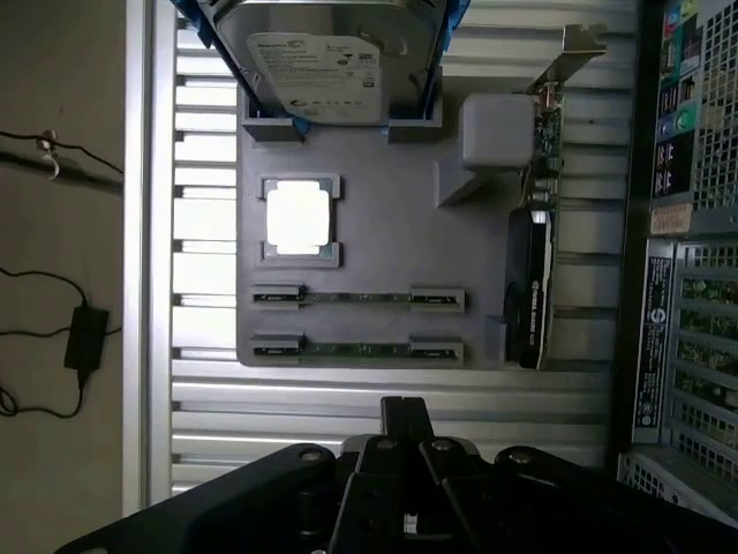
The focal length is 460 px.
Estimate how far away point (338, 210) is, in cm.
32.1
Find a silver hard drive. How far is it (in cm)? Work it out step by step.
Pixel: (349, 62)
Edge pixels: (235, 62), (437, 62)
Apparent span = 437 - 235 = 202 px
Physical span ~ 10.0 cm
Distance = focal length * physical span / apparent span = 460 * 10.0 / 202 = 22.8 cm
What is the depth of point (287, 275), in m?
0.322
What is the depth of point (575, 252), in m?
0.327
